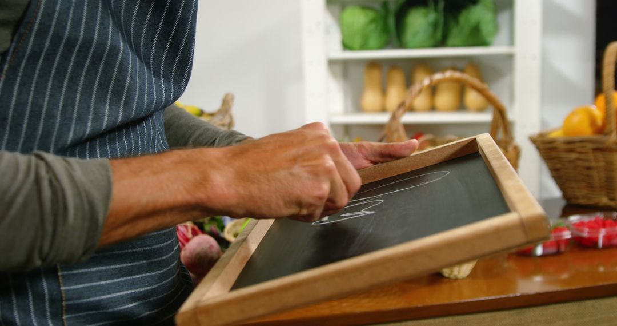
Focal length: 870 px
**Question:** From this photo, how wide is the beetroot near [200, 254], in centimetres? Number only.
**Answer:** 7.5

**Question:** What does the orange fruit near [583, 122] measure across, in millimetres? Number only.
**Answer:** 89

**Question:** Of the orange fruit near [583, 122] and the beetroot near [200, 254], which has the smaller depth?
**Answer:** beetroot

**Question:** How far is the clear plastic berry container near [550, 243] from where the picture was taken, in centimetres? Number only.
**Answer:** 155.6

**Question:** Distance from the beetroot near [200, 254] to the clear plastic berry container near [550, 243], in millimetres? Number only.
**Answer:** 633

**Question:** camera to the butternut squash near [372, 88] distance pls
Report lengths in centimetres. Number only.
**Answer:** 287.4

